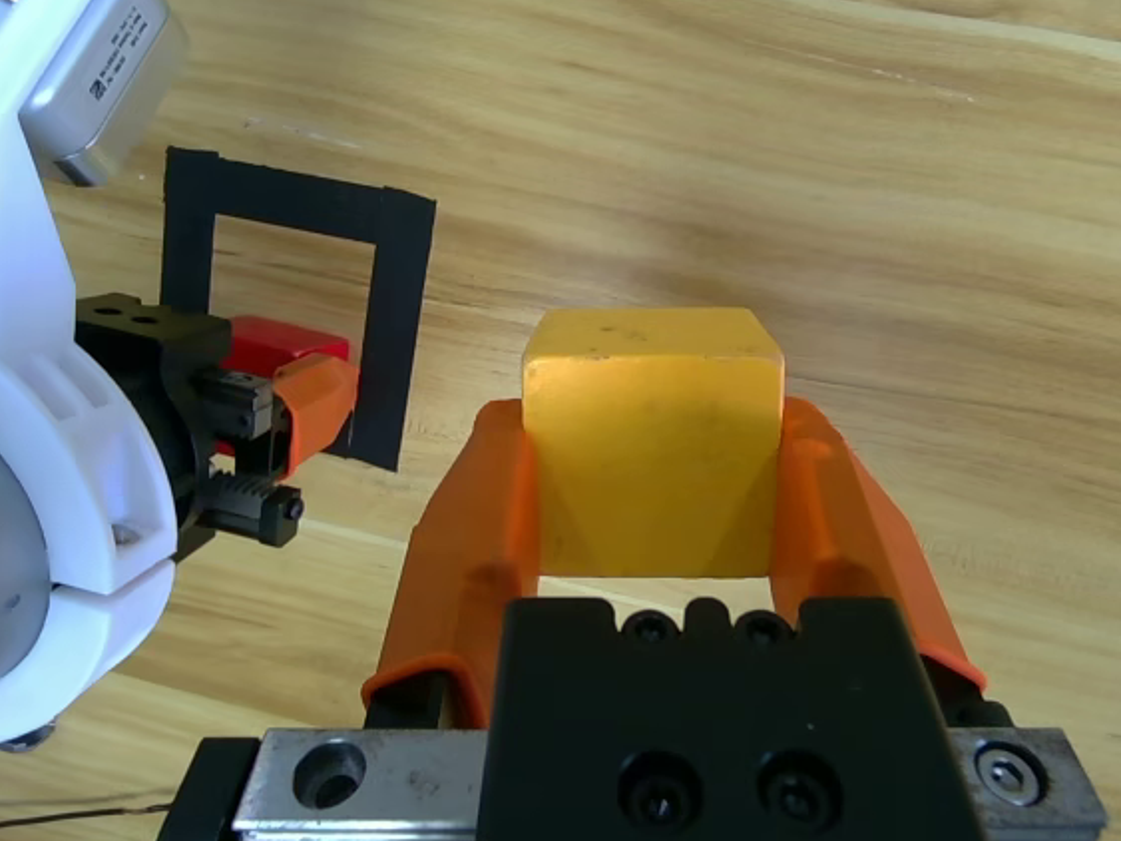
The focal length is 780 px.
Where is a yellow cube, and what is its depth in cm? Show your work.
Position in the image: (650, 403)
Edge pixels: (532, 443), (777, 443)
Apparent span = 777 - 532 = 245 px
True span ≈ 3.9 cm
Distance = focal length × true span / apparent span = 780 × 3.9 / 245 = 12.4 cm
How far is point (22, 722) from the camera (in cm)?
15.3
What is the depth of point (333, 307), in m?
0.28
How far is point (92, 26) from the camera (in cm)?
13.1
